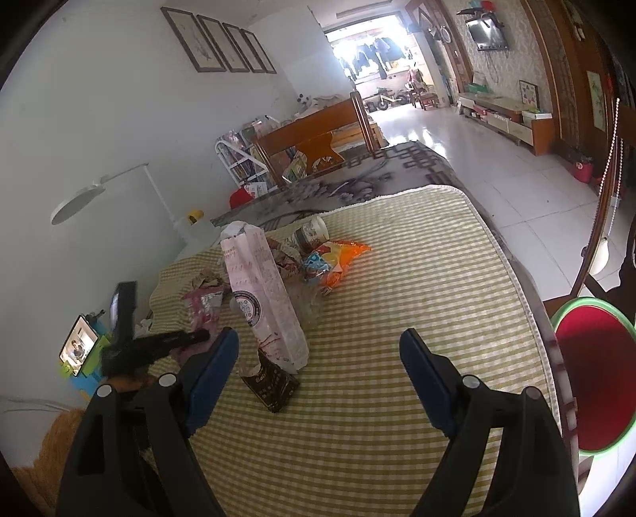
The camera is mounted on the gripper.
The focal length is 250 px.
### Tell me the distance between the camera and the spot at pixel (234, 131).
1221 millimetres

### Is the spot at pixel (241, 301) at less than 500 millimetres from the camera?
yes

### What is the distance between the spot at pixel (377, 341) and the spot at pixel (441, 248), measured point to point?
161 millimetres

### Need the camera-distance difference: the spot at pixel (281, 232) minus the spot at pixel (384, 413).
352 millimetres

